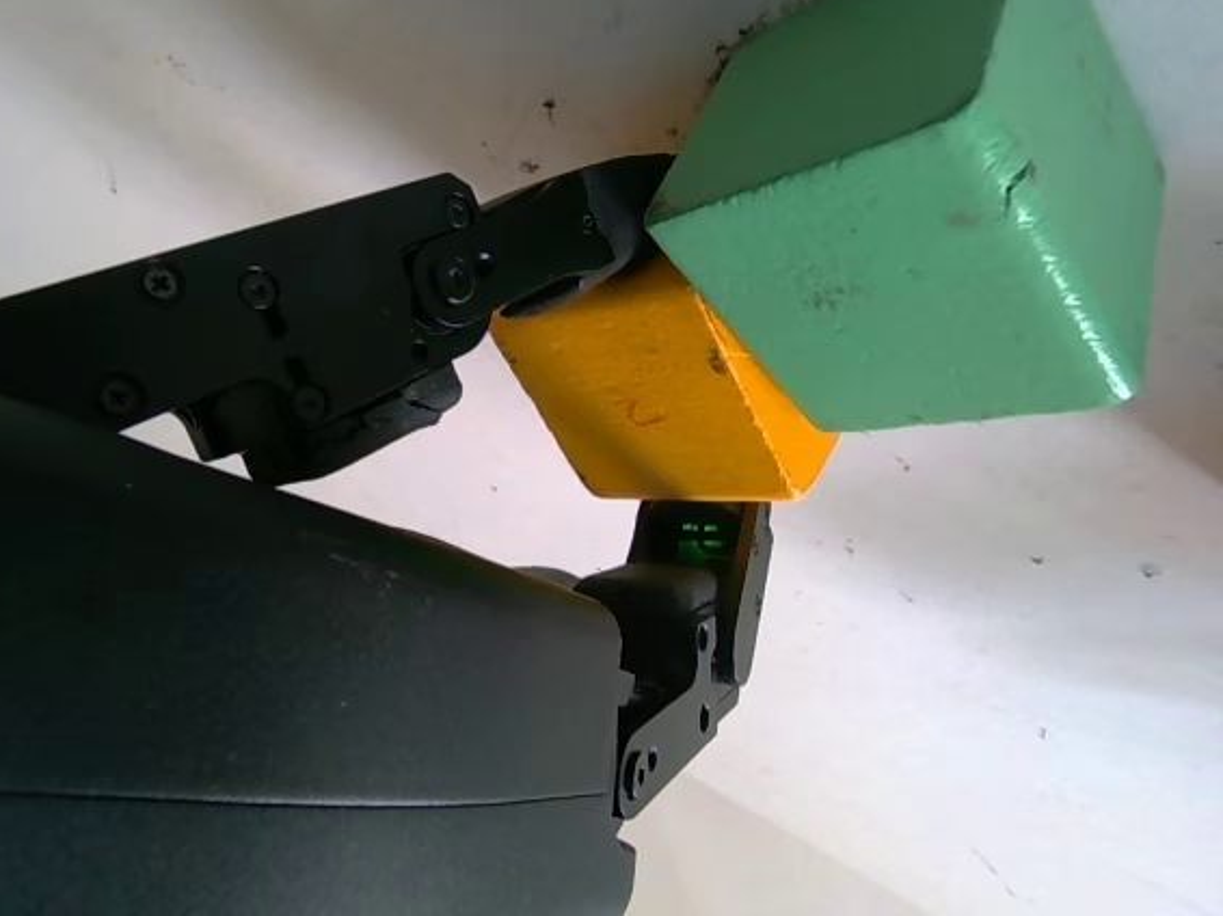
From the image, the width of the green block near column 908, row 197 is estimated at 63 millimeters.
